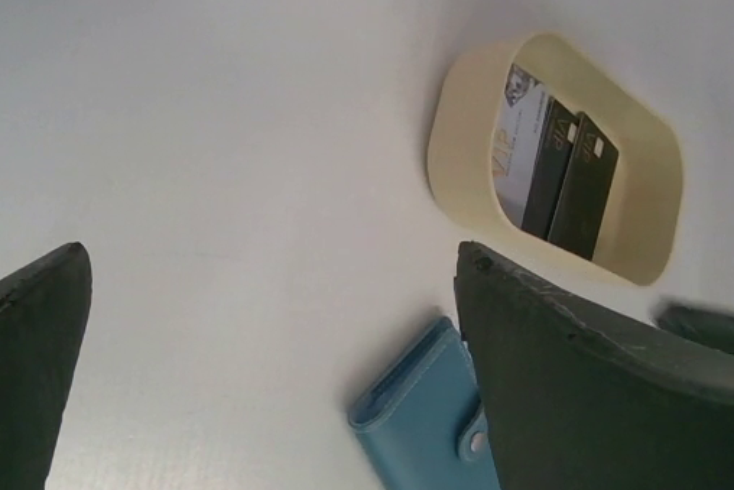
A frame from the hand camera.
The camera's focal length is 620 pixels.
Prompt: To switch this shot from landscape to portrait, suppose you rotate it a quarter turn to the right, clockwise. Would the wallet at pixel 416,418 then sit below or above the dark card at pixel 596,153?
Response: Above.

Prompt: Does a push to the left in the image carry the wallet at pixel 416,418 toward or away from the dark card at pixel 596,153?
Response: Away from.

